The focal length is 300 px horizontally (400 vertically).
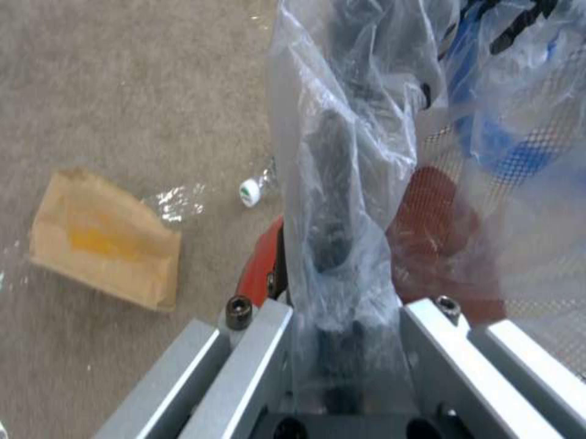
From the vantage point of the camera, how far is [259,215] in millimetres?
519

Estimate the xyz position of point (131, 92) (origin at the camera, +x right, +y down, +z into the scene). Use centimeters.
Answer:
(-26.3, -15.5, 48.6)

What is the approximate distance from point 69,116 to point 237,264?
0.290m

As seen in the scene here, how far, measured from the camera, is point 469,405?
63 mm

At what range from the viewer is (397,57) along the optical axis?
0.101m

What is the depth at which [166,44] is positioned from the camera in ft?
1.815

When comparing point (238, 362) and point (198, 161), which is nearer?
point (238, 362)

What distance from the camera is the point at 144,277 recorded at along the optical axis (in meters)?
0.341

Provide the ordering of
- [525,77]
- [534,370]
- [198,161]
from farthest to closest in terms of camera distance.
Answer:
1. [198,161]
2. [525,77]
3. [534,370]

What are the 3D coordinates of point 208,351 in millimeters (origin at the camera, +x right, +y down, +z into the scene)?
(-22, 26, 78)

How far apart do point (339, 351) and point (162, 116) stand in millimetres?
491

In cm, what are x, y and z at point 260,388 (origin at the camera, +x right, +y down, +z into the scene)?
(-0.8, 3.0, 6.9)

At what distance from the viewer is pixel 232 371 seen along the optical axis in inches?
2.76

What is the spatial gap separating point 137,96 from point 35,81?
13.1 centimetres

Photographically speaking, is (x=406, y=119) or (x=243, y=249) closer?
(x=406, y=119)

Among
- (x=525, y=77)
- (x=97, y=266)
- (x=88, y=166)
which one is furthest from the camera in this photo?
(x=88, y=166)

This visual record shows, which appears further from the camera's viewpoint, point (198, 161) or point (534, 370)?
point (198, 161)

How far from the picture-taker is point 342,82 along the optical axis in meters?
0.095

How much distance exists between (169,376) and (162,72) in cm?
54.5

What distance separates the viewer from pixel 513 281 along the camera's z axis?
196 millimetres

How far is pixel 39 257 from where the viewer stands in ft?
0.988

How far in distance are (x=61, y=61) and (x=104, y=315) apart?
0.308 meters
